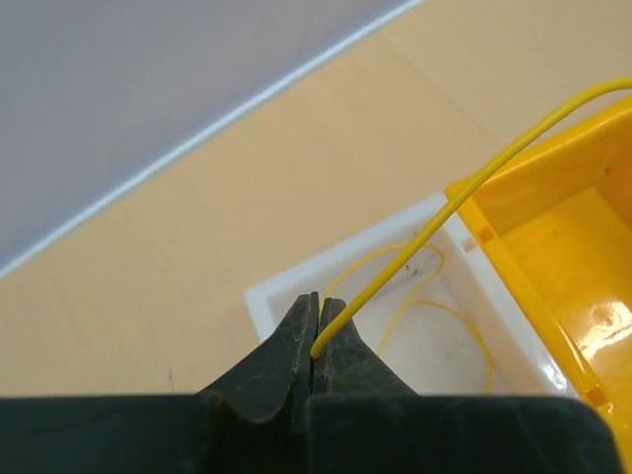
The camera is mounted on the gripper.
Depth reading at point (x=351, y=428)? about 3.2 cm
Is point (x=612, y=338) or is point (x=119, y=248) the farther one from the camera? point (x=119, y=248)
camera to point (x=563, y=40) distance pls about 38.0 cm
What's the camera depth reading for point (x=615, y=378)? about 27.0 cm
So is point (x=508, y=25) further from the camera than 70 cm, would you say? no
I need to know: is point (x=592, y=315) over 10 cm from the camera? yes
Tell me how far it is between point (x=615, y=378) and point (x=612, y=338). about 2.4 cm
